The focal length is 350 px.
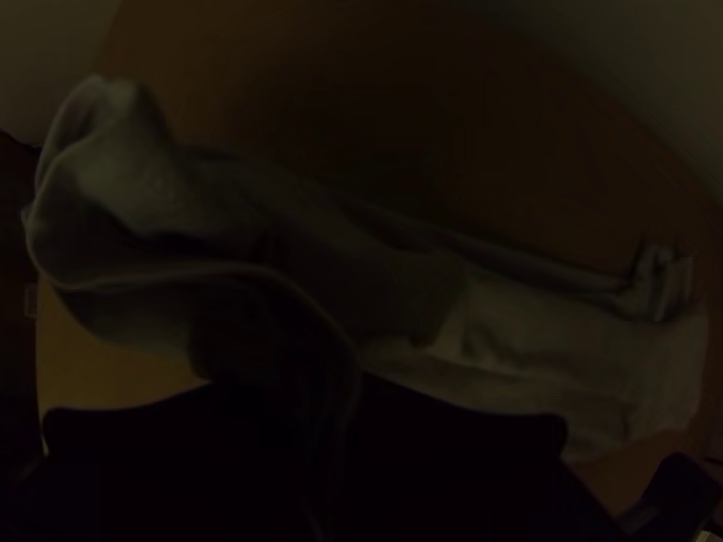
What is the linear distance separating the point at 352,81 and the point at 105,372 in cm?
23.2

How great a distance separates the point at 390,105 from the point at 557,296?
0.16 m

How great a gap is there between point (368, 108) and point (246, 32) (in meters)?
0.10

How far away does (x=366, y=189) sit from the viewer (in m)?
0.20

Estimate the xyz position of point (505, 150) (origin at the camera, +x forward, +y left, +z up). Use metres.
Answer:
(0.231, -0.109, 0.088)

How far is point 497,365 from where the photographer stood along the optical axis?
0.17m

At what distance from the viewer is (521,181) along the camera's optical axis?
0.762 ft

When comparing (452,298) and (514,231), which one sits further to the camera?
(514,231)

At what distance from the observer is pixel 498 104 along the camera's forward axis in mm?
234

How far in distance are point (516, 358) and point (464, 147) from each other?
13.9 cm

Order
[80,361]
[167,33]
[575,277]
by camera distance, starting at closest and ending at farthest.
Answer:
1. [80,361]
2. [167,33]
3. [575,277]

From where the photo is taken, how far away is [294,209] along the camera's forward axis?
0.471 ft

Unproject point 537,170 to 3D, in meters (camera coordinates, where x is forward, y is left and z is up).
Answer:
(0.239, -0.140, 0.077)

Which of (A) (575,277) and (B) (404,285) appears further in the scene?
(A) (575,277)

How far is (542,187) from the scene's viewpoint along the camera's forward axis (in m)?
0.24

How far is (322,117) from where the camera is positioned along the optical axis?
194 millimetres

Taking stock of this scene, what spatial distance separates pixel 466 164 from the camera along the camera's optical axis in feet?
0.72

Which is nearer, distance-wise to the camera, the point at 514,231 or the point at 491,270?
the point at 491,270

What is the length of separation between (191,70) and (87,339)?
17.6 centimetres

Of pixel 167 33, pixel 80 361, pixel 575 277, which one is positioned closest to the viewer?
pixel 80 361

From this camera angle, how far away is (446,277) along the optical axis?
159mm

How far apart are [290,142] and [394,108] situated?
0.238ft

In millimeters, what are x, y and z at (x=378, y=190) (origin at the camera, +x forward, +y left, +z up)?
(199, -10, 47)
